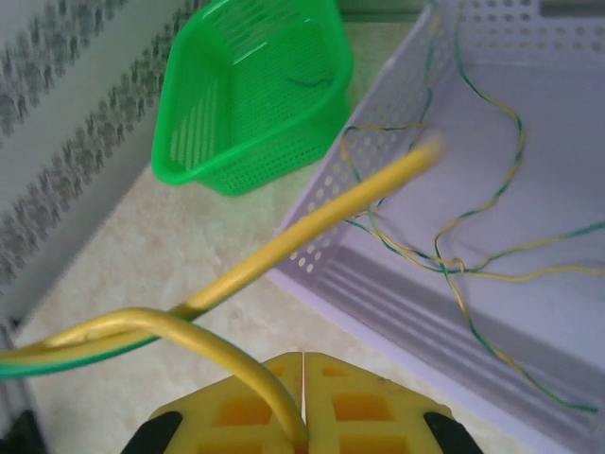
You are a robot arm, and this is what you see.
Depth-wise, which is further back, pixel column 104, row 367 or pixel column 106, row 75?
pixel column 106, row 75
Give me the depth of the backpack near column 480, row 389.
no backpack in this image
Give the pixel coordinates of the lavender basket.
column 425, row 312
